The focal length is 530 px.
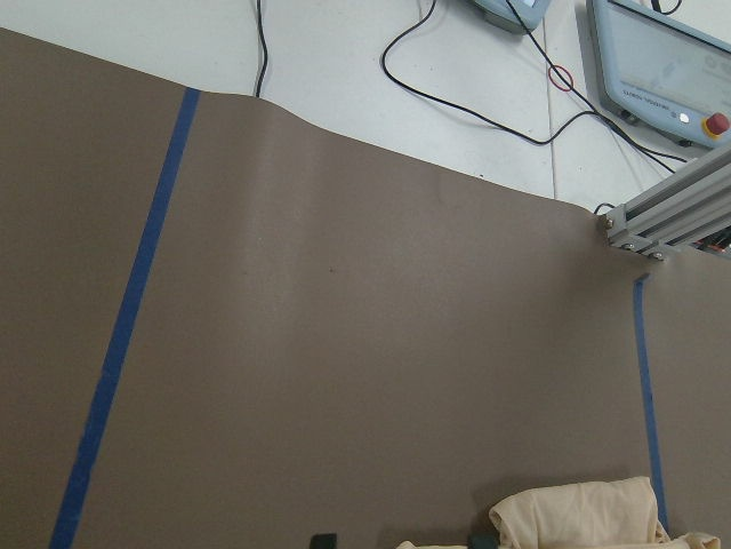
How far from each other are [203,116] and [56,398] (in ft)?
0.69

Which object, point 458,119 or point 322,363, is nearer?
point 322,363

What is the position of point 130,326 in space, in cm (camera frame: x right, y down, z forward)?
(-13.8, 2.9, 31.2)

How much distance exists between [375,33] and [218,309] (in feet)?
1.43

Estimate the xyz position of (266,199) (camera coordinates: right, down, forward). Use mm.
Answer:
(-70, -55, 375)

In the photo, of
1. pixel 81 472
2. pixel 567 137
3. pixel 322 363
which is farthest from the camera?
pixel 567 137

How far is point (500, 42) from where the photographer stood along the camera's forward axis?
701 millimetres

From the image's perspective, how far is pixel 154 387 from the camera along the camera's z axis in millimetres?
305

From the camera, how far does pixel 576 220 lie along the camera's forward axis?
478 mm

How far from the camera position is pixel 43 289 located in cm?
30.2

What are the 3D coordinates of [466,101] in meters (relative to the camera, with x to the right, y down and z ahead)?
(0.121, -0.212, 0.638)

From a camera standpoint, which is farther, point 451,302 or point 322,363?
point 451,302

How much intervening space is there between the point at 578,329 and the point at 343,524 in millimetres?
245

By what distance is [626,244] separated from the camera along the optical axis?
475mm

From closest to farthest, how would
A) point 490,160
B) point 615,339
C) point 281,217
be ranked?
point 281,217, point 615,339, point 490,160

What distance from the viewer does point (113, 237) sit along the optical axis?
1.073 feet

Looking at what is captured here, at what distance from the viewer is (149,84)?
14.72 inches

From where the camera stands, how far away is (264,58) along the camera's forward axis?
55.2 cm

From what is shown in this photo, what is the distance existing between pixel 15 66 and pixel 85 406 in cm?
22.7

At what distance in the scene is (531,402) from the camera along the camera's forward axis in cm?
39.3

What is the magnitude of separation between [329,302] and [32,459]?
0.19 m

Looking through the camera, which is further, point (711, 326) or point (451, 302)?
point (711, 326)

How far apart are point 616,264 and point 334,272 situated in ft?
0.88
